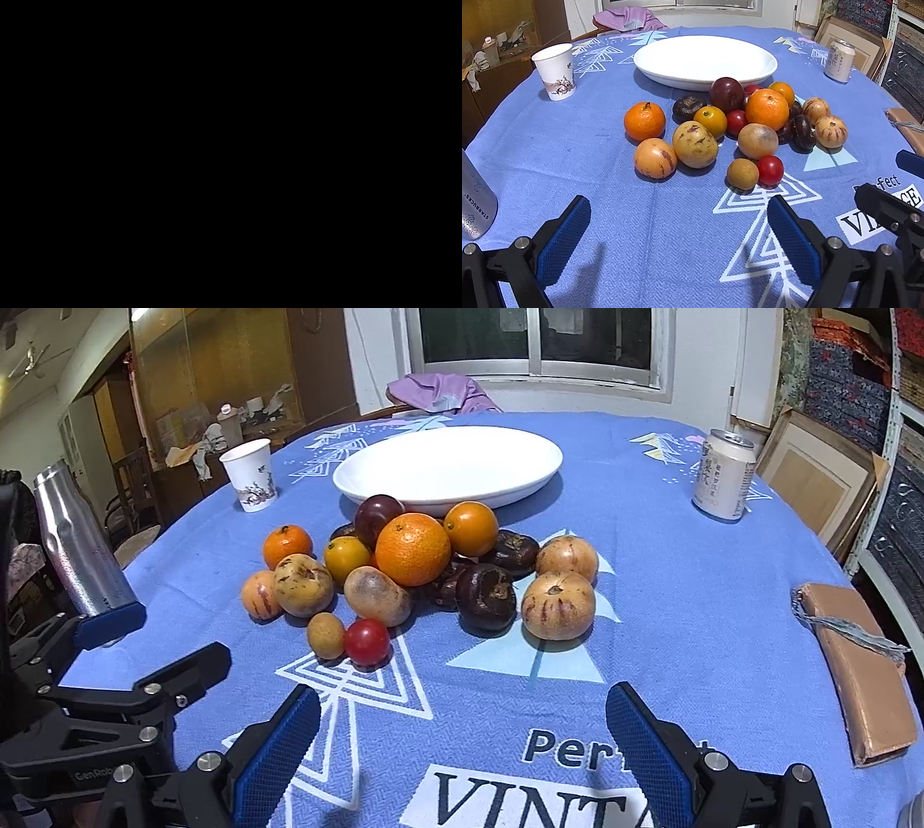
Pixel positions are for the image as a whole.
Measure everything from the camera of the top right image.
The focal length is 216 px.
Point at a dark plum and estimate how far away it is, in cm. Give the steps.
Position in the image: (726, 89)
Edges: (709, 99), (744, 90)
Size in the image = sqrt((744 - 709)^2 + (99 - 90)^2) = 36 px
True size: about 4.0 cm
Depth = focal length * true size / size in the image = 216 * 4.0 / 36 = 24.0 cm
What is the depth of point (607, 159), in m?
0.22
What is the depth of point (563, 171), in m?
0.20
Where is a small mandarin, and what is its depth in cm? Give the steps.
Position in the image: (644, 121)
Edges: (623, 126), (665, 116)
Size in the image = sqrt((665 - 623)^2 + (126 - 116)^2) = 43 px
True size: about 4.6 cm
Depth = focal length * true size / size in the image = 216 * 4.6 / 43 = 23.1 cm
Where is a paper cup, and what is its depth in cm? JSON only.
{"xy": [556, 71], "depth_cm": 29.1}
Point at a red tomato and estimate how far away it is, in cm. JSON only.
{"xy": [770, 170], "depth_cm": 17.8}
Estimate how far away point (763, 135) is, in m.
0.19
